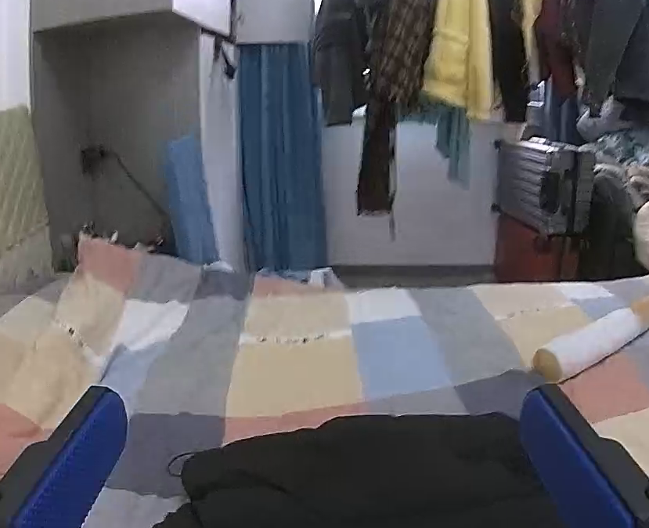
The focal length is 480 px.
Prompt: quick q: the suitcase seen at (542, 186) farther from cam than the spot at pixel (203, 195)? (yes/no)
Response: yes

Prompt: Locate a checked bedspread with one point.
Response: (301, 367)

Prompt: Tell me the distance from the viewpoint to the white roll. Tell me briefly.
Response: 0.8 meters or so.

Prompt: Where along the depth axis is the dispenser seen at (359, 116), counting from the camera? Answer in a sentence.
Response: This photo doesn't show any dispenser.

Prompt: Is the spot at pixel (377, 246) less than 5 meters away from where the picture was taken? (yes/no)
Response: yes

